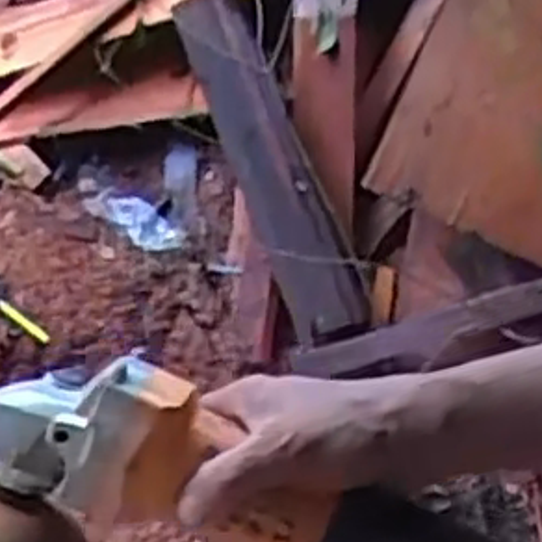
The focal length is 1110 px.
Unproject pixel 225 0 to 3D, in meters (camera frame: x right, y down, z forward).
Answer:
(-0.069, -0.410, 1.715)

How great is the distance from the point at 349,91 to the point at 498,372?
1248mm

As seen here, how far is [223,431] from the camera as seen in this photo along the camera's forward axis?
52.7cm

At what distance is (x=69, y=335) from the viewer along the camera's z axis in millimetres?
1641

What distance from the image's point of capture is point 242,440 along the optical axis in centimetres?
51.9

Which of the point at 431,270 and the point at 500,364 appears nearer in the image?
the point at 500,364

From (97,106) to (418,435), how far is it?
141.4cm

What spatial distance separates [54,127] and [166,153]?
19.1 cm

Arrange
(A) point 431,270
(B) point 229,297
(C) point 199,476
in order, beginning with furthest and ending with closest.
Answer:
(B) point 229,297
(A) point 431,270
(C) point 199,476

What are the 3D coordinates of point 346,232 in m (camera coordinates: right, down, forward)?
(0.116, -0.059, 1.732)

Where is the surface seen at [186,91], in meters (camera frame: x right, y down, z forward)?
(-0.142, -0.299, 1.876)

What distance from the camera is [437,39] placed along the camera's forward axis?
167.6 centimetres

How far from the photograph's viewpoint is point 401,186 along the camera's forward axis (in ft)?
5.14

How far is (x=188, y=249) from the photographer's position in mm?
1793

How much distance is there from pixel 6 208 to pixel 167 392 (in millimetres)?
1352

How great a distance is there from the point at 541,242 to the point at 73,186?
0.77 meters

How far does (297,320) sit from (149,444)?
3.562ft

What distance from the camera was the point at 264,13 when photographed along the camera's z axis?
1.67 meters

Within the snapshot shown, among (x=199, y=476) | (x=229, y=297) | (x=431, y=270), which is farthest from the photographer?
(x=229, y=297)

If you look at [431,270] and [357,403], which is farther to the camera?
[431,270]

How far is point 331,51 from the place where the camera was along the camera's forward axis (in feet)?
5.52

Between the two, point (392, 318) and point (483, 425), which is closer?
point (483, 425)

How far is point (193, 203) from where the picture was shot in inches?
69.77
